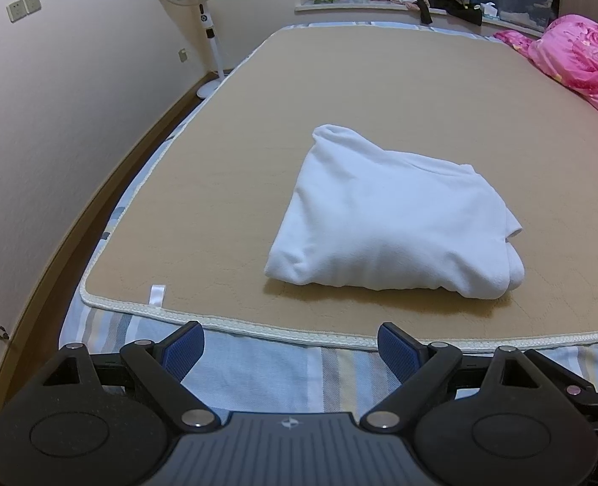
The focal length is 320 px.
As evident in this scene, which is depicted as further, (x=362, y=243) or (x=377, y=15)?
(x=377, y=15)

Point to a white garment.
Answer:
[394,226]

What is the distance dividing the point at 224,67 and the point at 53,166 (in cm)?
143.6

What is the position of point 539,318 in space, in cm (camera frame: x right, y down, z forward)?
(25.9, 7.8, 25.6)

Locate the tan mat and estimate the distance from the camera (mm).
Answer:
[226,171], 465 mm

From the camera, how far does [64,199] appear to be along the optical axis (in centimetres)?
122.2

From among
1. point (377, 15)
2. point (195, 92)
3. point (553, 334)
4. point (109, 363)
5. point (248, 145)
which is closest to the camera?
point (109, 363)

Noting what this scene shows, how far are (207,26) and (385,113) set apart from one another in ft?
5.809

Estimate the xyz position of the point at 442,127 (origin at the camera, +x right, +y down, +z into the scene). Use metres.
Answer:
(0.279, -0.226, 0.540)

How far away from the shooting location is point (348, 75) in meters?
0.741

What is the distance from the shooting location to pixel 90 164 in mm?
1346

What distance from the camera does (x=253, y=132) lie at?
544mm

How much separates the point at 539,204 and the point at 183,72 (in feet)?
7.082

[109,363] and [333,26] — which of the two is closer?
[109,363]

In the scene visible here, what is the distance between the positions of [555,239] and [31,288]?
180.4 centimetres

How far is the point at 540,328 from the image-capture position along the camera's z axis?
24.9cm

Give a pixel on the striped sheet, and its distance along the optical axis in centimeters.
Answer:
(267, 369), 25.7 centimeters

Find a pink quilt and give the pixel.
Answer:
(589, 60)

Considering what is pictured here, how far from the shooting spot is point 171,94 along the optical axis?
1.778m

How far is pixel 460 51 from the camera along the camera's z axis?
0.918m

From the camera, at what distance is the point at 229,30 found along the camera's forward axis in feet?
5.845
